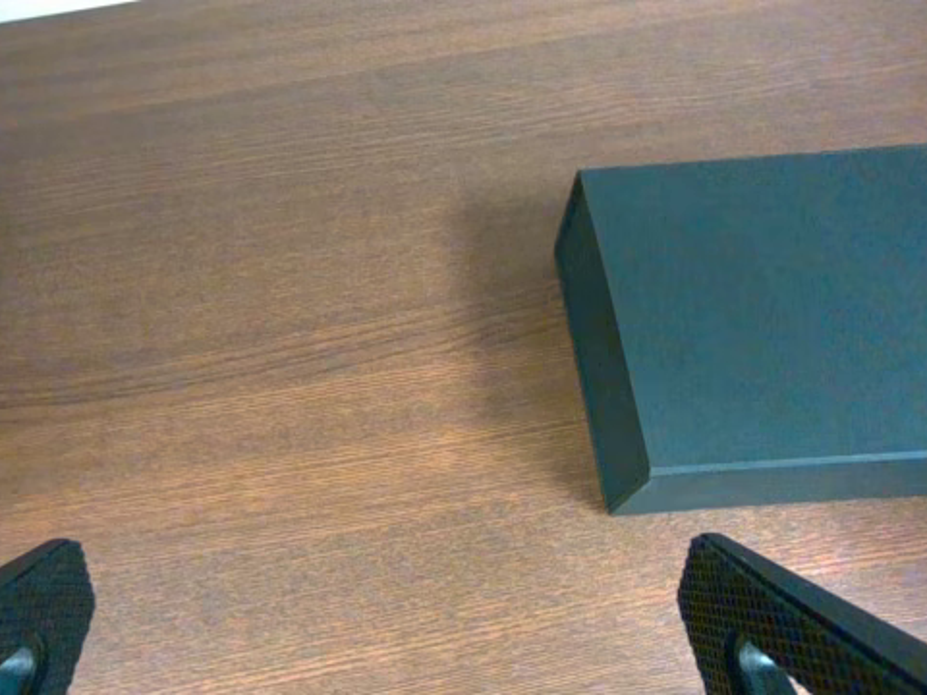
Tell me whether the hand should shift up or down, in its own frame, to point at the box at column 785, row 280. down
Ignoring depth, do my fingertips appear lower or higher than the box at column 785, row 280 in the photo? lower
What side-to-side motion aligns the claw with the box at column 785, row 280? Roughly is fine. 0.20 meters right
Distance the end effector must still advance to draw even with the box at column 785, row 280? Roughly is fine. 0.24 meters
